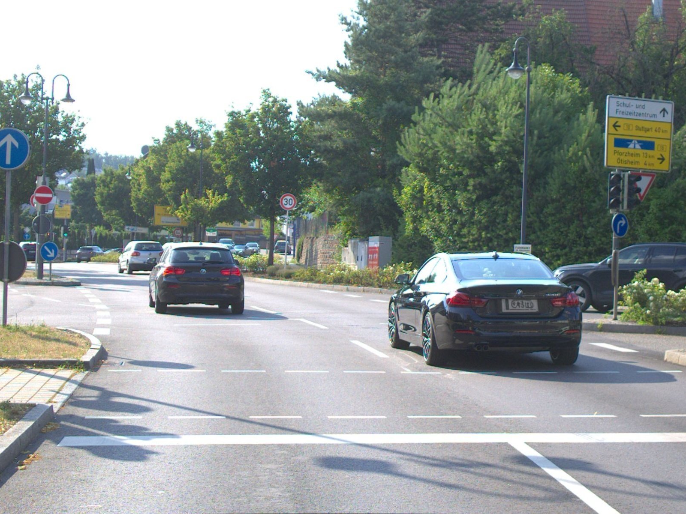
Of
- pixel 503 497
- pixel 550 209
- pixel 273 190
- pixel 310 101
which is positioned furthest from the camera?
pixel 310 101

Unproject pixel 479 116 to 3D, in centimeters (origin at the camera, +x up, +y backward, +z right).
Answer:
(433, -4570, 426)

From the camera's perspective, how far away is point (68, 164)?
5707 centimetres

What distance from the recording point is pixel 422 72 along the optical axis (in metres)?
56.9

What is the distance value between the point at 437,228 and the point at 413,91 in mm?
10435

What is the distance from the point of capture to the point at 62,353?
686 inches

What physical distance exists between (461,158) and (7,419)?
3592 cm

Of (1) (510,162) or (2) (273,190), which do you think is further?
(2) (273,190)

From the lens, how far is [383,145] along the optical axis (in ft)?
183

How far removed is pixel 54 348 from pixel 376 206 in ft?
122

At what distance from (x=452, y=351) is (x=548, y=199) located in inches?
1002

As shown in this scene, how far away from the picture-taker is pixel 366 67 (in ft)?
187

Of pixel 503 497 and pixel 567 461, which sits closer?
pixel 503 497

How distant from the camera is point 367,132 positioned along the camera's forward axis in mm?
56690

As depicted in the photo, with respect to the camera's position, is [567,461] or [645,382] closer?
[567,461]

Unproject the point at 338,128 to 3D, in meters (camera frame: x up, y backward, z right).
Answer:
(5.00, -57.39, -0.16)

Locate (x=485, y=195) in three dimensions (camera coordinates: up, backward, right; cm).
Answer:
(185, -4425, 427)

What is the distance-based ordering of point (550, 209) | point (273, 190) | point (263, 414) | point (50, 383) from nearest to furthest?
point (263, 414)
point (50, 383)
point (550, 209)
point (273, 190)

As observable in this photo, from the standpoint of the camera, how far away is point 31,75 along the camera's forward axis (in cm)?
5730

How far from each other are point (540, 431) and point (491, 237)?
109 ft

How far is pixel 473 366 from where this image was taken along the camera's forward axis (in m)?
18.0

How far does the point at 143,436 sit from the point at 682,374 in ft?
26.0

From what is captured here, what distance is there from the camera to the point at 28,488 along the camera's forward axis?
29.1 feet
